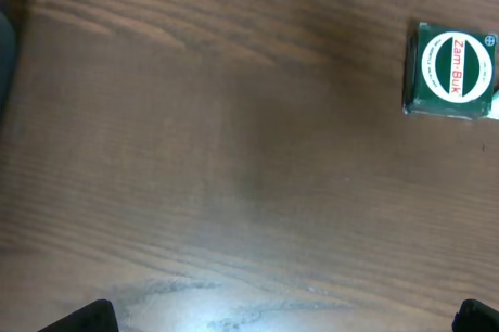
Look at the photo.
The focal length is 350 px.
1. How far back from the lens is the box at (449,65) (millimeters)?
About 262mm.
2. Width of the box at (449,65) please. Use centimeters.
About 6.4cm.
